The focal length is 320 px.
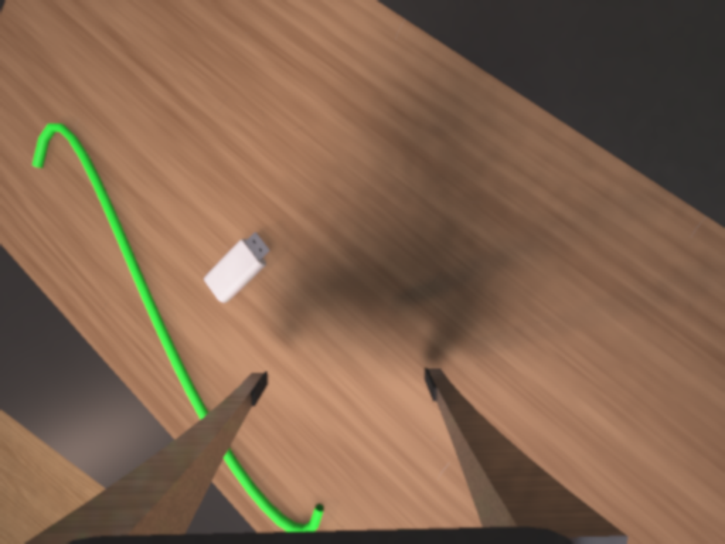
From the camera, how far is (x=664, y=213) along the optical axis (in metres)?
0.136

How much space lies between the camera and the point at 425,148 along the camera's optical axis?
0.161 m

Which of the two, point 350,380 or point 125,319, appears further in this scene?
point 125,319

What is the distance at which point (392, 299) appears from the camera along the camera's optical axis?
0.556 feet

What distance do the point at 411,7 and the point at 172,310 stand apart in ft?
0.732

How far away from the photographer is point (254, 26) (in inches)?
7.17

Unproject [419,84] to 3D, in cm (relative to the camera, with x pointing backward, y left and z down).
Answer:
(-16.0, -2.9, -9.4)

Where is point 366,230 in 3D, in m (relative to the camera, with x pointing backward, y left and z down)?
(-0.171, -0.002, -0.022)

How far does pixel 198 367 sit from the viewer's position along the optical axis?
206mm

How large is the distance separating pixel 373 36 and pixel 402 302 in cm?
13.9

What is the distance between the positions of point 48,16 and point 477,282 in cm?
34.0

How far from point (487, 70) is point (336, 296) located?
0.135 meters

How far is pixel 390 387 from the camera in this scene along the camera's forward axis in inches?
6.80

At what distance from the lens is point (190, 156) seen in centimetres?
19.9

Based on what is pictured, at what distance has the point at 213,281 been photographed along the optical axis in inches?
7.44

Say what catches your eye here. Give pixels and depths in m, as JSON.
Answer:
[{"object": "plug", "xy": [238, 267], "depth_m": 0.184}]

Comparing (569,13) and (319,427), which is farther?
(319,427)
